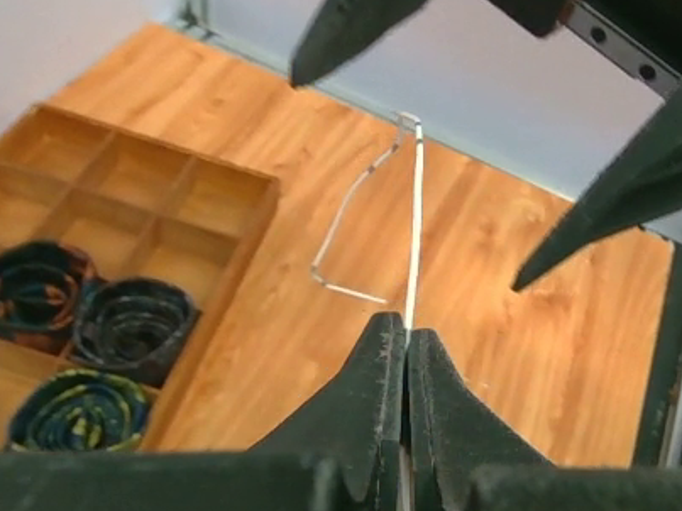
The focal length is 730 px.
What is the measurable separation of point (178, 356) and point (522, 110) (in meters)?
0.530

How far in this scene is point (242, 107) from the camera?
34.29 inches

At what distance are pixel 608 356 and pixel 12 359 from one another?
1.754ft

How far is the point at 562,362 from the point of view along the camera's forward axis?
27.47 inches

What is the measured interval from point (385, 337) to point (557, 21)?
14.4cm

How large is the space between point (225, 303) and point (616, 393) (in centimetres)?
37.8

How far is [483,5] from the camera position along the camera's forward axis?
0.820m

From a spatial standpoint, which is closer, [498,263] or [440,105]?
[498,263]

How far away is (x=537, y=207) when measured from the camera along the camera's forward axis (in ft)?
2.731

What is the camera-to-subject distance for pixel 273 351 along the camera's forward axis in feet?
2.185

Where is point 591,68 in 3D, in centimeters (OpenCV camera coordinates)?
(28.9, -21.5, 81.3)

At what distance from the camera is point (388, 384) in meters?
0.106

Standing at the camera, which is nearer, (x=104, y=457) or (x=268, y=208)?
(x=104, y=457)

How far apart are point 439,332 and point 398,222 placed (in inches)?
5.60

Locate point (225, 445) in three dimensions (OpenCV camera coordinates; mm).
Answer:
(-91, 154, 605)

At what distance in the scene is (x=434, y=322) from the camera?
0.708 metres

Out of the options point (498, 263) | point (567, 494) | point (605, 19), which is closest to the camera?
point (567, 494)

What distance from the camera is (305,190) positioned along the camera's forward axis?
79.8 cm

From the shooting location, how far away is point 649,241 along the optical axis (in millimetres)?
821

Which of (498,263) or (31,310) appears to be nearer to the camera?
(31,310)

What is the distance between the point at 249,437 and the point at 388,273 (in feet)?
0.726

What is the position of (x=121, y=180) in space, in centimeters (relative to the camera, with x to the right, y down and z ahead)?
(-22.1, -7.7, 76.4)

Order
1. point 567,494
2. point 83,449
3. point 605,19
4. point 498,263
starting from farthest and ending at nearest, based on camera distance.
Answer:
point 498,263 → point 83,449 → point 605,19 → point 567,494
